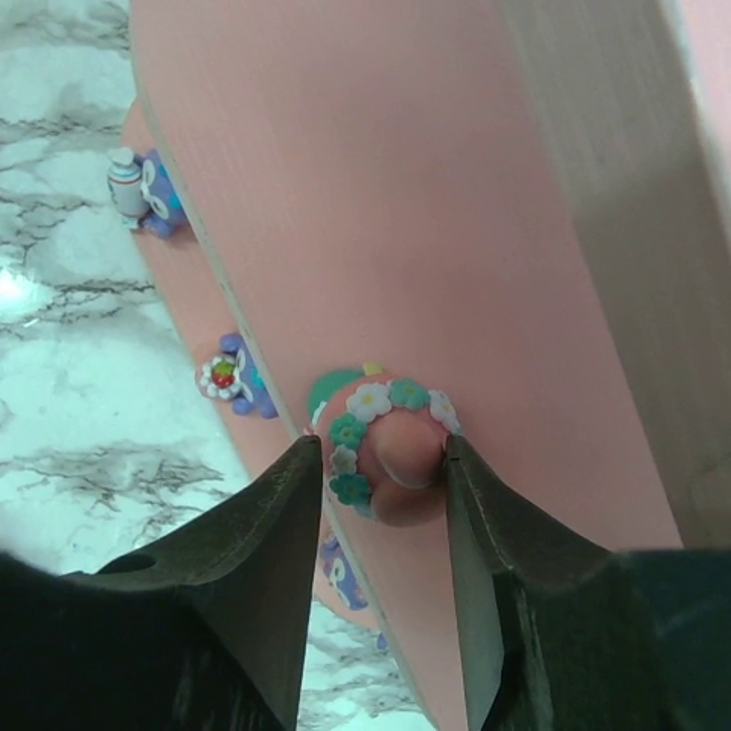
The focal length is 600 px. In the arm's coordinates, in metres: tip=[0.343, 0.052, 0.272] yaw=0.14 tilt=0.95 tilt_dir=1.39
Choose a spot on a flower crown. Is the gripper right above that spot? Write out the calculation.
Flower crown: at (395, 450)
Where the gripper would land: (379, 446)
Offset right in the image ≈ 0.003 m
Offset up in the image ≈ 0.000 m
Image right, in the arm's axes = (cos(yaw), sin(yaw)) = (cos(0.14), sin(0.14)) = (0.990, 0.140)
Image up, in the arm's axes = (-sin(yaw), cos(yaw)) = (-0.140, 0.990)
Move = offset right × image right + offset up × image up = 0.003 × (0.990, 0.140) + 0.000 × (-0.140, 0.990) = (0.003, 0.000) m
Target = tip + move = (0.343, 0.052) + (0.003, 0.000) = (0.346, 0.052) m
Length of the move = √(0.003² + 0.000²) = 0.003 m
Lined up (within 0.02 m)? 0.003 < 0.02, so yes
